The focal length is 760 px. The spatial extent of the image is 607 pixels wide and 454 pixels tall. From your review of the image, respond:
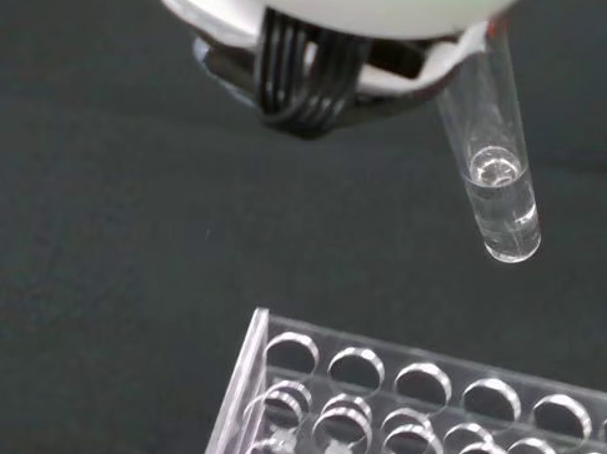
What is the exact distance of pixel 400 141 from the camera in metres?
0.45

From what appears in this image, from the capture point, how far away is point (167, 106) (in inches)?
17.98

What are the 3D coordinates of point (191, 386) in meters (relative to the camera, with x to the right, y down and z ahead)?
(-0.049, 0.070, 0.336)

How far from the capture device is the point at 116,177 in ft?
1.37

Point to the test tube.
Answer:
(495, 173)

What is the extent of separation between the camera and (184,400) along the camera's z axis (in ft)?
1.09

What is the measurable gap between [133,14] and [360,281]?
25.9 cm

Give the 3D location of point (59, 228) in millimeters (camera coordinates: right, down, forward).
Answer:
(-124, 1, 390)

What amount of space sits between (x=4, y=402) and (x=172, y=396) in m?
0.07

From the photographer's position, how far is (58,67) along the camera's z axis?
1.552 ft

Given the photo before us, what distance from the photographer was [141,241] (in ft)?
1.27

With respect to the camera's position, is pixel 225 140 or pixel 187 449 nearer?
pixel 187 449

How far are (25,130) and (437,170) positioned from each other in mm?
234

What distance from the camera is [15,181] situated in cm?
41.0

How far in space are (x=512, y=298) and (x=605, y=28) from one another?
256 millimetres

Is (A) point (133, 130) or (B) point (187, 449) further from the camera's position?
(A) point (133, 130)

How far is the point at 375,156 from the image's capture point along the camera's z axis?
1.440ft

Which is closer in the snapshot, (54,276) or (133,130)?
(54,276)
